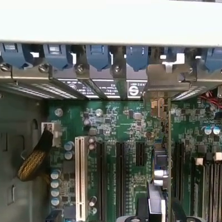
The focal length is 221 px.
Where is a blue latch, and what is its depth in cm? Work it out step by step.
Location: (97, 56)
Edge pixels: (86, 57), (110, 57)
Apparent size = 110 − 86 = 24 px
Physical size ≈ 1.2 cm
Distance = focal length × physical size / apparent size = 221 × 1.2 / 24 = 11.0 cm
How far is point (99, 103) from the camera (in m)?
0.232
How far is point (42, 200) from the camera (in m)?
0.226
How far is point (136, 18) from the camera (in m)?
0.080
